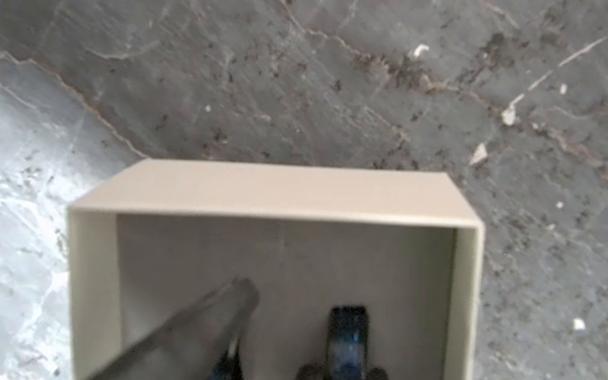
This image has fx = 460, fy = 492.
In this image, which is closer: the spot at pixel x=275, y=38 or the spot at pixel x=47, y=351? The spot at pixel x=275, y=38.
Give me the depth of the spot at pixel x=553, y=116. 11.3 centimetres.
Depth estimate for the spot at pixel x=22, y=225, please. 13.1 centimetres.
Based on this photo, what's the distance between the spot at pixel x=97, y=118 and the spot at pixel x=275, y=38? 4.9 centimetres.
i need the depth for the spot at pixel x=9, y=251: 13.3 centimetres.
